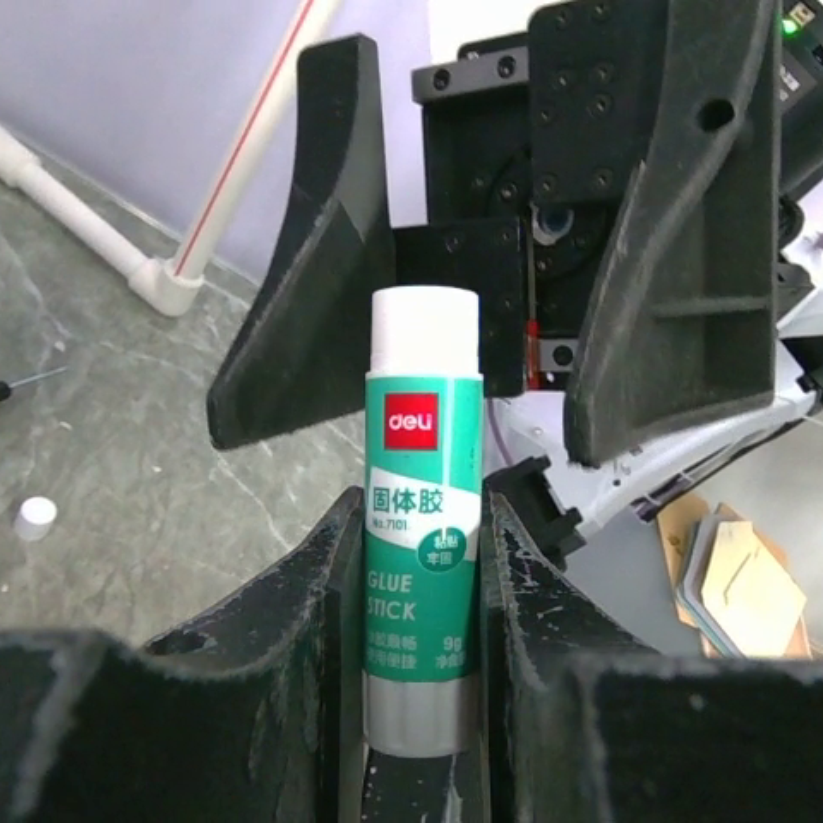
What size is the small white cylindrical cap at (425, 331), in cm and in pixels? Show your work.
True size ~ 1.7 cm
Edges: (372, 331), (477, 331)
Size in pixels = 477 - 372 = 105 px
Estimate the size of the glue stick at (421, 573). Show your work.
True size ~ 7.1 cm
Edges: (419, 757), (425, 287)
Size in pixels = sqrt((425 - 419)**2 + (757 - 287)**2) = 470 px
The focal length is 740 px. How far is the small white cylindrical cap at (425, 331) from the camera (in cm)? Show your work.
Depth = focal length * true size / size in pixels = 740 * 1.7 / 105 = 12.0 cm
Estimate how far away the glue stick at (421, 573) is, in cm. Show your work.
Depth = focal length * true size / size in pixels = 740 * 7.1 / 470 = 11.2 cm
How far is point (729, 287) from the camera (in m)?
0.17
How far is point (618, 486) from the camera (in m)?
0.54
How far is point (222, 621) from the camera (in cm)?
8.2
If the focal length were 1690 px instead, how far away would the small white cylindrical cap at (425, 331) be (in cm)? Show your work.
Depth = focal length * true size / size in pixels = 1690 * 1.7 / 105 = 27.4 cm
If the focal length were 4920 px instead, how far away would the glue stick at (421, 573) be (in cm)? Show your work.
Depth = focal length * true size / size in pixels = 4920 * 7.1 / 470 = 74.3 cm
